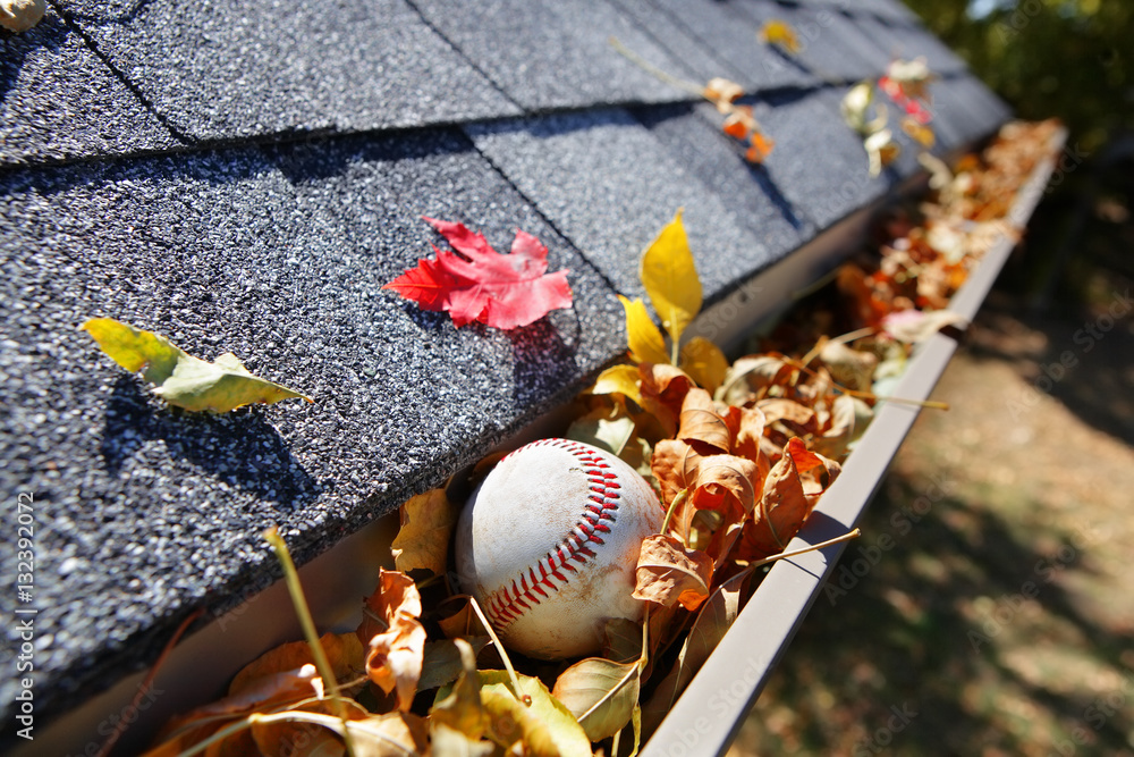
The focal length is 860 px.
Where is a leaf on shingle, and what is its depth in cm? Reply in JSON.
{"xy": [185, 370], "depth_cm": 25.7}
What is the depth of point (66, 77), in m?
0.304
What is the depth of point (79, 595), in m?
0.223
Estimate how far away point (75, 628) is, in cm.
21.9
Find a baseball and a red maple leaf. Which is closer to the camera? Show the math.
Baseball: at (556, 546), depth: about 29.9 cm
Red maple leaf: at (484, 279), depth: about 34.6 cm
Comparison: 29.9 < 34.6
Answer: baseball
